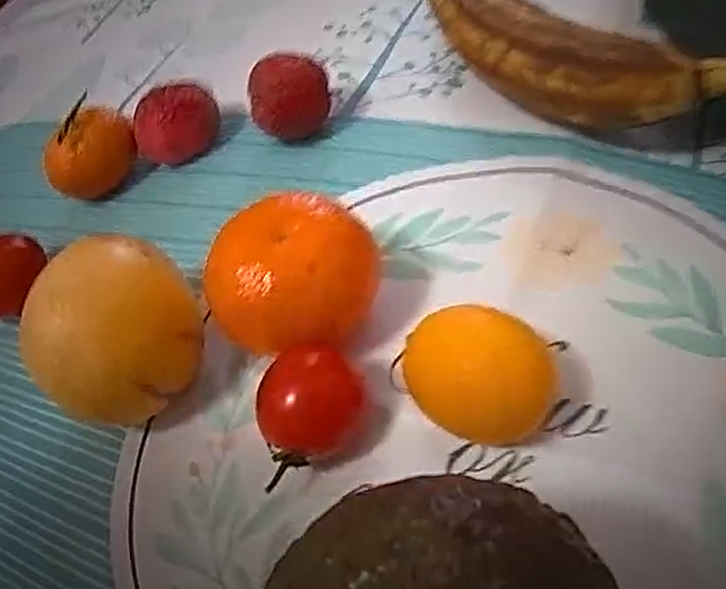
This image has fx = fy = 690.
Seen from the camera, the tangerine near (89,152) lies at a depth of 25.3 centimetres.
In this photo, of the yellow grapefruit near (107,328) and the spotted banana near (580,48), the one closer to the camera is the yellow grapefruit.
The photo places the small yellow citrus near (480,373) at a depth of 14.8 centimetres.
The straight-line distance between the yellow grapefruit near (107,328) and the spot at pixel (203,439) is 4.3 centimetres.
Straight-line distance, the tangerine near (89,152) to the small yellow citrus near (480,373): 18.6 centimetres.
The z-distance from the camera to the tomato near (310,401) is 15.9 centimetres.
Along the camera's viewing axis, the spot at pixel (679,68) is 18.2 centimetres out.
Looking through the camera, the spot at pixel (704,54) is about 20.6 centimetres away.
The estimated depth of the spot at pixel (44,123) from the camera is 34.1 centimetres.
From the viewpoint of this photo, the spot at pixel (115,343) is 16.8 centimetres away.
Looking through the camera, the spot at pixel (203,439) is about 18.7 centimetres away.
